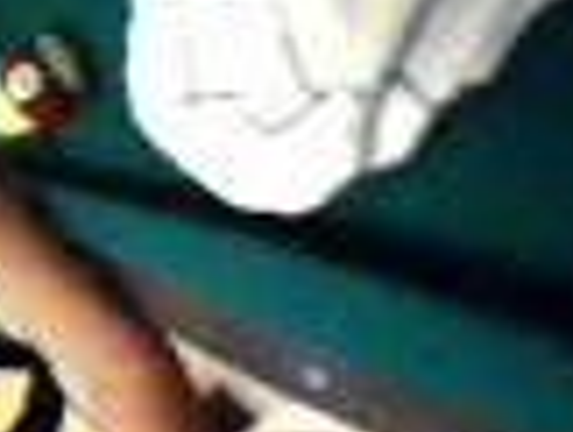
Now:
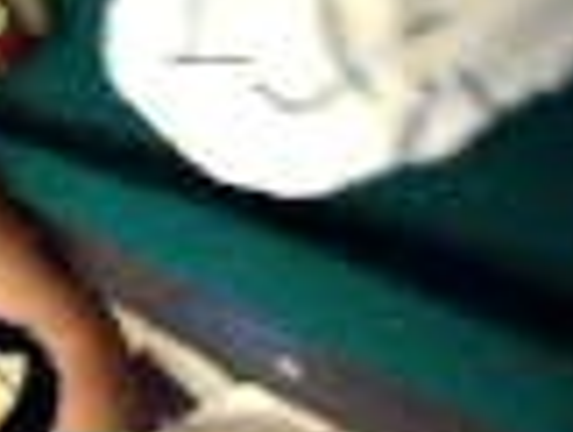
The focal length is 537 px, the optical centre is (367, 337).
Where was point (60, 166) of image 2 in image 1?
[108, 208]
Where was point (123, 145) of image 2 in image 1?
[162, 186]
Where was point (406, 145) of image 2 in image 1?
[368, 151]
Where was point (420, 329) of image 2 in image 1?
[415, 327]
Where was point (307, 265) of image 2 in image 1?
[313, 277]
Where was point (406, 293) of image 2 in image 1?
[397, 294]
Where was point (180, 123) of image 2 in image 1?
[197, 159]
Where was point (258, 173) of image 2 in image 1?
[264, 196]
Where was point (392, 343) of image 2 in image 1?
[395, 345]
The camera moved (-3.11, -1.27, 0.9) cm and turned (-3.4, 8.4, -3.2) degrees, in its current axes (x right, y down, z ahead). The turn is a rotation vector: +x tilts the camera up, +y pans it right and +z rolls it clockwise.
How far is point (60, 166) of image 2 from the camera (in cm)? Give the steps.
In image 1: (108, 208)
Lens distortion: too large to triangulate
Depth ~ 30.4 cm
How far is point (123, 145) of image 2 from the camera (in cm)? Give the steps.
In image 1: (162, 186)
Lens distortion: too large to triangulate
Depth ~ 29.8 cm
